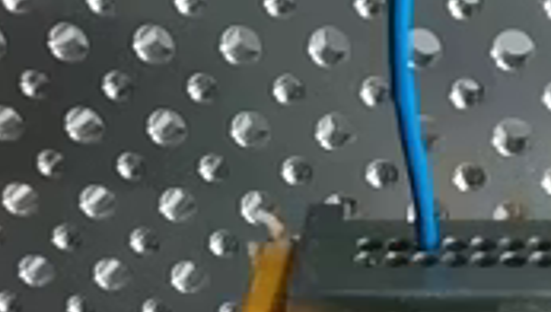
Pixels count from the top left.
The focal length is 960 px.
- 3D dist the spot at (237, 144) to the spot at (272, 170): 1.0 cm
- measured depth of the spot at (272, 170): 22.5 cm
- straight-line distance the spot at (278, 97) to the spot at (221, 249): 4.5 cm
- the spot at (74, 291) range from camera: 25.6 cm
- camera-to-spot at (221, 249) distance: 24.0 cm
